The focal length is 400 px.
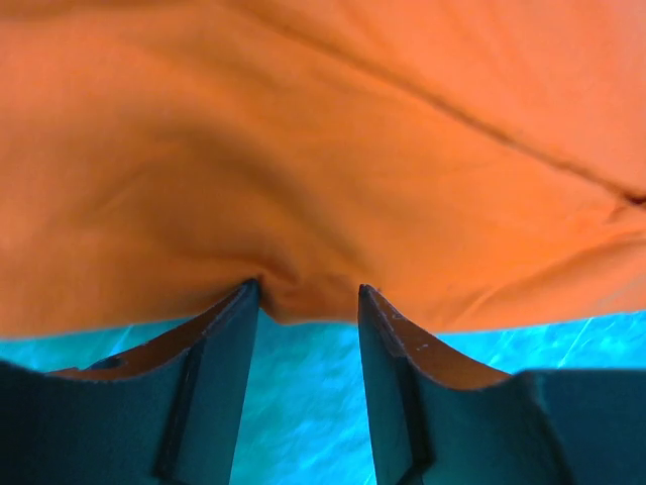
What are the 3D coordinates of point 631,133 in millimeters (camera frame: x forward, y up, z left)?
(234, 67, -186)

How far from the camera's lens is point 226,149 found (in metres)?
0.132

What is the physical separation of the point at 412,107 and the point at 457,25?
38mm

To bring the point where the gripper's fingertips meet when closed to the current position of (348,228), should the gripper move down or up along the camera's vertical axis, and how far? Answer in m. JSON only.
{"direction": "up", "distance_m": 0.025}

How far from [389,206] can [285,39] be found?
7.9cm

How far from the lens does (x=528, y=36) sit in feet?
0.598

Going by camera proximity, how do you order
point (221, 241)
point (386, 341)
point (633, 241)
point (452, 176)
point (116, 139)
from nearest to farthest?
1. point (386, 341)
2. point (116, 139)
3. point (221, 241)
4. point (452, 176)
5. point (633, 241)

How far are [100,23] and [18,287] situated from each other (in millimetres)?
79

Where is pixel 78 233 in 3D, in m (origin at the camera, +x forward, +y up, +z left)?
(0.119, 0.003, 0.074)

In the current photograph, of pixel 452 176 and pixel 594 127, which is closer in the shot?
pixel 452 176

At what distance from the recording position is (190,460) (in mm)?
78

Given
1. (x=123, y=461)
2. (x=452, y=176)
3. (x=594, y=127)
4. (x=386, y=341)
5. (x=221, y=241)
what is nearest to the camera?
(x=123, y=461)

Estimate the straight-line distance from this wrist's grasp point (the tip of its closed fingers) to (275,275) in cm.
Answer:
1.6

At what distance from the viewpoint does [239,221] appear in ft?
0.468

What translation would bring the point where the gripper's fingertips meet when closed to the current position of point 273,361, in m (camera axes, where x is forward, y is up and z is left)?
(0.020, -0.032, 0.015)

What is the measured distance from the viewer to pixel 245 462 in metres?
0.179

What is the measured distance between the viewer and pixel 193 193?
0.435ft

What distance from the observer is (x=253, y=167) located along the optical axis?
0.455ft

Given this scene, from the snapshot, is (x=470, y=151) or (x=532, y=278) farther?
(x=532, y=278)

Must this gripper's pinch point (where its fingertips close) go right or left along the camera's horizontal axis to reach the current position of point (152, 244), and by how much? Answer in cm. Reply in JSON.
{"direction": "left", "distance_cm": 5.0}

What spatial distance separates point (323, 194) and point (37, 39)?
0.322 ft

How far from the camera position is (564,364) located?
0.298 meters

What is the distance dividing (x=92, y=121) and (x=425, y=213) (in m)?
0.137

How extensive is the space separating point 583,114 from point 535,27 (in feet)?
0.202

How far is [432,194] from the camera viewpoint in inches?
7.24

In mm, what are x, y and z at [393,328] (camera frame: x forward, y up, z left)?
(98, -21, -18)

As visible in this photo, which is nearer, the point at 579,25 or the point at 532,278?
the point at 579,25
